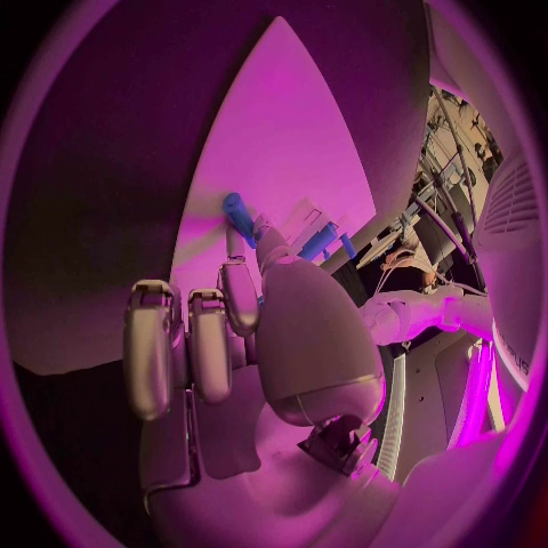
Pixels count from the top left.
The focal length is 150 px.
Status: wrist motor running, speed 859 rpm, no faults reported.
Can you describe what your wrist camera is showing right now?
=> A robotic hand with rounded metallic fingers reaches toward a pale, pointed surface where some small objects are lying. The scene is tinted by strong coloured light, and the view is framed by a dark circular edge. On the right there is another robotic arm or hand part, with a cluttered background of poles and equipment behind it.
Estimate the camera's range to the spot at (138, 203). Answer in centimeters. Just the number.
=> 7.2
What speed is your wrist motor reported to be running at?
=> The wrist motor is reported to be running at 859 rpm.
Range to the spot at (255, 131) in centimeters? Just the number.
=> 7.6
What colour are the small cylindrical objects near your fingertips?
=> The small cylindrical objects are blue.
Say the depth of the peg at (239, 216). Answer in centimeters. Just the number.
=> 10.8
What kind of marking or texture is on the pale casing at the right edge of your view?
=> Rows of parallel slots
